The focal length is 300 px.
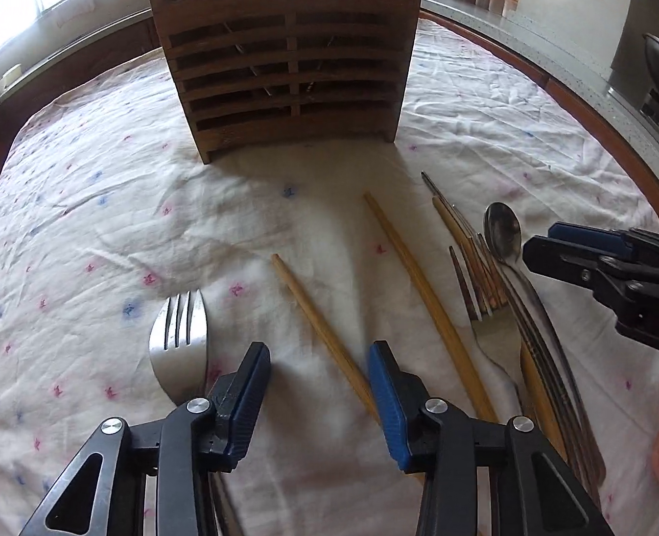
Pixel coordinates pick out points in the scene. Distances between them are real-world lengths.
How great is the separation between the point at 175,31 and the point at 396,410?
195 millimetres

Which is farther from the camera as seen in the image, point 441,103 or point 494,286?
point 441,103

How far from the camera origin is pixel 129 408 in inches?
4.10

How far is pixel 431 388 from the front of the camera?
11.8cm

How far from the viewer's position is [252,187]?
0.568 feet

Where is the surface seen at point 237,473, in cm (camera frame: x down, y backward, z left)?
(8.2, -9.6, 3.6)

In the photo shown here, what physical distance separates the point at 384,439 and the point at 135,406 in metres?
0.109

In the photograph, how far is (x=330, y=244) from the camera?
0.504ft

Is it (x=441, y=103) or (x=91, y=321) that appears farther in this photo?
(x=441, y=103)

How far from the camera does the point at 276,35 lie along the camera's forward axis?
126 mm

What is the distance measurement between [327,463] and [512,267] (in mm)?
141

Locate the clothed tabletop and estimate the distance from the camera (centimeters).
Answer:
(86, 187), 17.8 centimeters

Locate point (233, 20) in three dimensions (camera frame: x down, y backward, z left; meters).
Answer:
(-0.130, -0.113, 0.048)

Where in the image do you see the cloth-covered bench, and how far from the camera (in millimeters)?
(86,227), 157 millimeters

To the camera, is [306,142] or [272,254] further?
[306,142]

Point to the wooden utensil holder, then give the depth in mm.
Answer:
[282, 70], 148 mm

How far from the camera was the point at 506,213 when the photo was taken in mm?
150

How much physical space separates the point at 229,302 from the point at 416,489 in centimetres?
11.8

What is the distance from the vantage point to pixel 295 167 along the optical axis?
0.601 feet

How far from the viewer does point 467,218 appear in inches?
6.66
